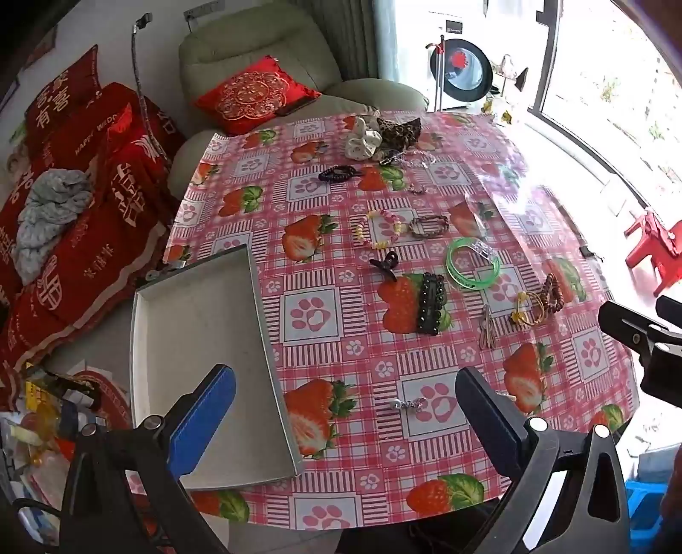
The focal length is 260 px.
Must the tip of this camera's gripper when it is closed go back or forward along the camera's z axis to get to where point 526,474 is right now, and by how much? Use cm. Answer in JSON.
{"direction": "back", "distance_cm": 8.7}

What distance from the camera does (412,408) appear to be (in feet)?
0.83

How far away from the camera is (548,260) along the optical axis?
31.8cm

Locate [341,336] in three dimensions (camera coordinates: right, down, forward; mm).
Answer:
(-3, 52, 300)

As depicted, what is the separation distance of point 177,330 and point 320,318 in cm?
21.1

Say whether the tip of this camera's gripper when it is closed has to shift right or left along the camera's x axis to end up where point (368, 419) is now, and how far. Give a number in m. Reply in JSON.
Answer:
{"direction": "right", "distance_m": 0.026}

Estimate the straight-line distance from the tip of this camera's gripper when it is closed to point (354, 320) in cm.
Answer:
17.8

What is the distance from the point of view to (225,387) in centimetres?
9.9

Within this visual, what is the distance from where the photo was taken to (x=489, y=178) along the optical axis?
41.5 centimetres

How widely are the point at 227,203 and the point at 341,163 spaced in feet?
0.75

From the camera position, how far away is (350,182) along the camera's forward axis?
431 millimetres

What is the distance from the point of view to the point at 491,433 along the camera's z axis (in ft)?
0.24

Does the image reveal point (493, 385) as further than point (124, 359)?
No

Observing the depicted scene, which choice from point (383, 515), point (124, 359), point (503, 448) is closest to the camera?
point (503, 448)

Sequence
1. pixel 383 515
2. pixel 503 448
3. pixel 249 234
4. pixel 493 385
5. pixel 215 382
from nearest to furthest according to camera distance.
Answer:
pixel 503 448 < pixel 215 382 < pixel 383 515 < pixel 493 385 < pixel 249 234

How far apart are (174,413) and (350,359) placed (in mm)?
228

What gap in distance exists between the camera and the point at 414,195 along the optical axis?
1.317ft

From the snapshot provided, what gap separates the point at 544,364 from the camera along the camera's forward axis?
0.822 feet

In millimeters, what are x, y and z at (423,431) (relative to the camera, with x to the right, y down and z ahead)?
(84, 148, 240)

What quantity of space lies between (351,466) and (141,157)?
1.10 metres

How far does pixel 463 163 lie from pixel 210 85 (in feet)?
3.84

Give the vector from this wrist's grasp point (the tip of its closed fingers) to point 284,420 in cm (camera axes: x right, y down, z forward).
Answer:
(-5.7, 9.1, 9.8)

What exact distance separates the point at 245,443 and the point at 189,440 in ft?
0.72

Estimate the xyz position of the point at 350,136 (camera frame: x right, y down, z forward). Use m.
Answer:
(0.013, -0.316, 0.469)

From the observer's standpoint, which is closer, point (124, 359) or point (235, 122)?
point (235, 122)

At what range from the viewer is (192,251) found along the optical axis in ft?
1.31

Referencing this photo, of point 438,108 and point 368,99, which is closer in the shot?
point 368,99
